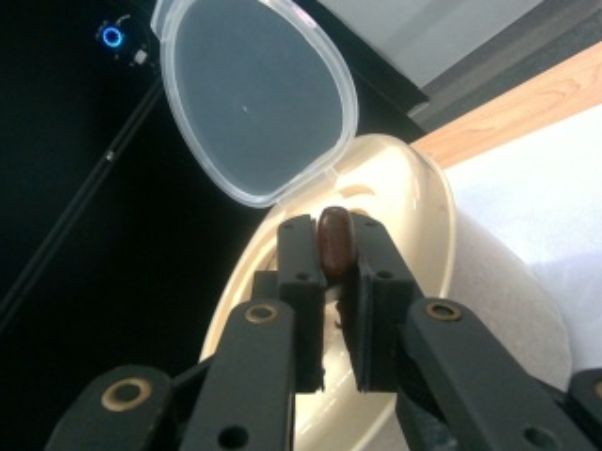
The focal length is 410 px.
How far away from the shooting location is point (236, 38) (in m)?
0.221

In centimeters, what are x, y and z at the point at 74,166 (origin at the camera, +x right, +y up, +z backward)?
(-65.0, 17.0, -115.0)

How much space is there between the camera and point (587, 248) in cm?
25.5

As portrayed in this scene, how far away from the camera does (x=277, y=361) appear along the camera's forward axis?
0.197 ft

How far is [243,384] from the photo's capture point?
0.183ft

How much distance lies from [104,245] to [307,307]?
47.51 inches

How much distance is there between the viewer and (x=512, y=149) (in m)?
0.360

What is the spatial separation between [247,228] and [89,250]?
0.490 m

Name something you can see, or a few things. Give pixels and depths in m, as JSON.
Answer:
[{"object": "bin", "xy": [476, 282], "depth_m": 0.182}, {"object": "spoon handle", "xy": [335, 247], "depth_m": 0.092}]

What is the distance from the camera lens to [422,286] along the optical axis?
5.96 inches

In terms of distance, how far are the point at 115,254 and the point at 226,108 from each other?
1030 mm

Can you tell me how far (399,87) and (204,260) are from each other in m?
1.263

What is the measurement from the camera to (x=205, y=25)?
22.9 centimetres

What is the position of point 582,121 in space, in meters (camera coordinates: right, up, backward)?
(0.213, 0.079, -0.313)

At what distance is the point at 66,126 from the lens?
1159 mm

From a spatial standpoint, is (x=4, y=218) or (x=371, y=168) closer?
(x=371, y=168)

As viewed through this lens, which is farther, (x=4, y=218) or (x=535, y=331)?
(x=4, y=218)

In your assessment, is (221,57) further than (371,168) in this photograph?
Yes
